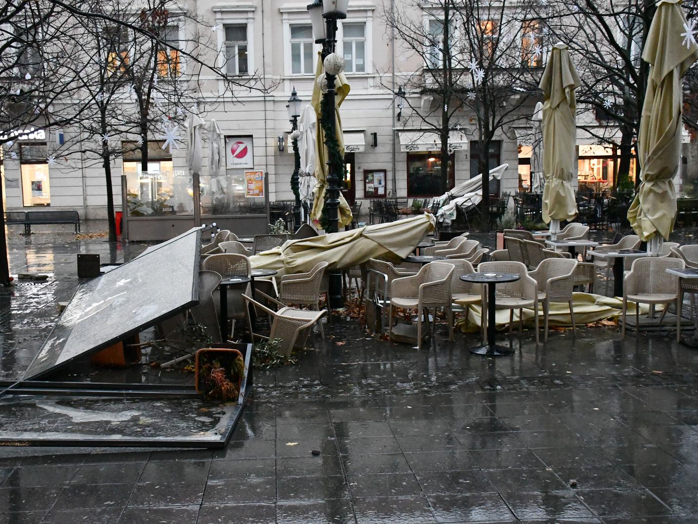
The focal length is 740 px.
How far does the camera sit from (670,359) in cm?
754

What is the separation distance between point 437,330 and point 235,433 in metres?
4.22

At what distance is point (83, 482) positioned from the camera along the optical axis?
180 inches

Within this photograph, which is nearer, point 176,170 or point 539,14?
point 539,14

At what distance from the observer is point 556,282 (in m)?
8.51

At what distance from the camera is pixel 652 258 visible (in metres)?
8.58

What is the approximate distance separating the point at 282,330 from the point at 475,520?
3930 millimetres

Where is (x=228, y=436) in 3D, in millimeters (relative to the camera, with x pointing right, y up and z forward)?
(-851, -1230, 5220)

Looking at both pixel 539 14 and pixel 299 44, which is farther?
pixel 299 44

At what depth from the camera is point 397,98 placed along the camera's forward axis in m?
30.6

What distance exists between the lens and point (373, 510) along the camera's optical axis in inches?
165

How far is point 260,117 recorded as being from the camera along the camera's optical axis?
3064 centimetres

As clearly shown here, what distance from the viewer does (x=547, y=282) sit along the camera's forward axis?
27.7 ft

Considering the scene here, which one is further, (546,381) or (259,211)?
(259,211)

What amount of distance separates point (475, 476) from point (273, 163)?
2702 cm

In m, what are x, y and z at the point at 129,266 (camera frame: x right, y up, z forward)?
(-2.43, -0.05, 8.18)

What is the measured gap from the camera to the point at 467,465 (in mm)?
4830

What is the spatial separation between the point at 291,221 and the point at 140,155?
35.9 ft

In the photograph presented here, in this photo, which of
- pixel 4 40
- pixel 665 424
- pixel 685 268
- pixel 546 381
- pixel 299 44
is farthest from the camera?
pixel 299 44

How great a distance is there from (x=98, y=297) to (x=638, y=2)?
16.0 metres

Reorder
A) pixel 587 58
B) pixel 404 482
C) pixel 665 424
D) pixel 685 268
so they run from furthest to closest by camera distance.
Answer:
pixel 587 58, pixel 685 268, pixel 665 424, pixel 404 482

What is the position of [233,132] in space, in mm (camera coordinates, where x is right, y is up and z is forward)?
(-4805, 5389, 30729)

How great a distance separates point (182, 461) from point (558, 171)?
10187 millimetres
